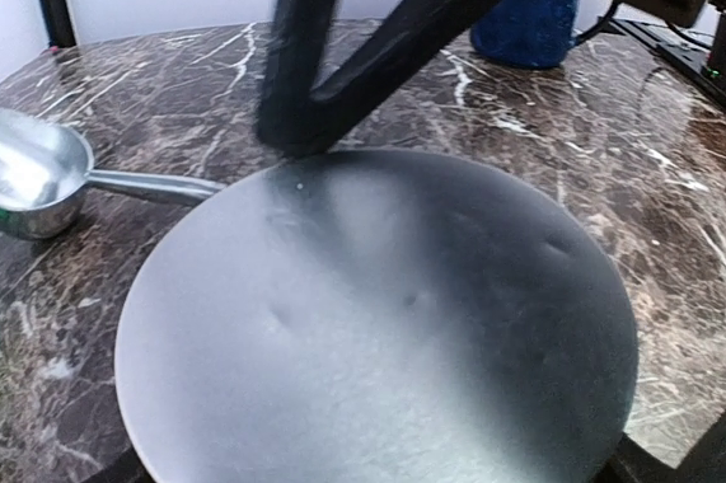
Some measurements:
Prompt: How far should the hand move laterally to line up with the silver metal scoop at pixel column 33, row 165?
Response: Left by 16.0 centimeters

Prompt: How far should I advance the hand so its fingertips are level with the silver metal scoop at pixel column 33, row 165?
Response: 8.9 centimeters

